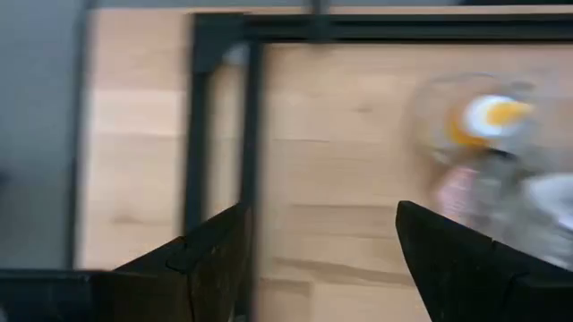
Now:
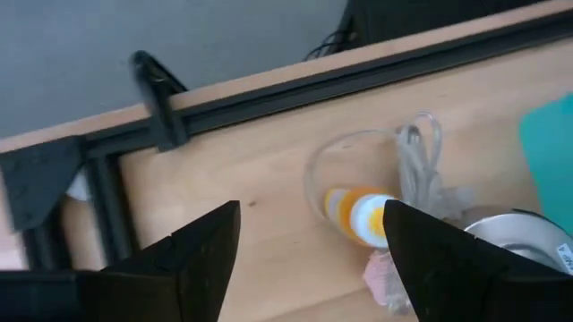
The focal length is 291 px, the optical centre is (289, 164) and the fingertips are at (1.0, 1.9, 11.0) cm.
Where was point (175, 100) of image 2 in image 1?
[327, 7]
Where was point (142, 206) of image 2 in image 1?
[275, 85]
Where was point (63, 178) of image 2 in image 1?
[225, 44]
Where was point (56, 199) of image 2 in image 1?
[218, 58]
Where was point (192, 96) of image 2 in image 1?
[346, 6]
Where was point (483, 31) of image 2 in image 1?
out of view
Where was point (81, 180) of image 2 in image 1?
[238, 49]
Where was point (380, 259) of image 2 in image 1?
[466, 174]
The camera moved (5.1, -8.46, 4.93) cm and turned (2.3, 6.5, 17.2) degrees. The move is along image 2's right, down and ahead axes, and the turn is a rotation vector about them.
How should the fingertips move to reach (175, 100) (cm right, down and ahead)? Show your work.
Same point in image 1: (327, 7)
Lens distortion: small
Without the rotation = (327, 7) rotated by (-2.3, -6.5, -17.2) degrees = (249, 22)
Disparity in y = 22 - 100 = -78 px
Pixels from centre = 22 - 164 = -142 px
Depth = (focal length * move down - pixels from centre * move ahead) / disparity = (291 * (-8.46) - (-142) * 4.93) / (-78) = (-2461.86 - (-700.06)) / (-78) = -1761.8 / (-78) = 22.6 cm
Right of the camera = (x - centre x) * depth / focal length = (175 - 289) * 22.6 / 291 = -8.9 cm
Down from the camera = (y - centre y) * depth / focal length = (100 - 164) * 22.6 / 291 = -5.0 cm
From the fingertips = (right, down, depth) - fingertips = (-8.9, -5.0, 22.6) - (1.0, 1.9, 11.0) = (-9.9, -6.9, 11.6) cm
Would the fingertips close on that exact spot? no
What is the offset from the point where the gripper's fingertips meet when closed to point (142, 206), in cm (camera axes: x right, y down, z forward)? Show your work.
Same point in image 1: (275, 85)
Lens distortion: small
Without the rotation = (275, 85) rotated by (-2.3, -6.5, -17.2) degrees = (221, 109)
Disparity in y = 109 - 206 = -97 px
Pixels from centre = 109 - 164 = -55 px
Depth = (focal length * move down - pixels from centre * move ahead) / disparity = (291 * (-8.46) - (-55) * 4.93) / (-97) = (-2461.86 - (-271.15)) / (-97) = -2190.71 / (-97) = 22.6 cm
Right of the camera = (x - centre x) * depth / focal length = (142 - 289) * 22.6 / 291 = -11.4 cm
Down from the camera = (y - centre y) * depth / focal length = (206 - 164) * 22.6 / 291 = 3.3 cm
From the fingertips = (right, down, depth) - fingertips = (-11.4, 3.3, 22.6) - (1.0, 1.9, 11.0) = (-12.4, 1.4, 11.6) cm
Would the fingertips close on that exact spot? no
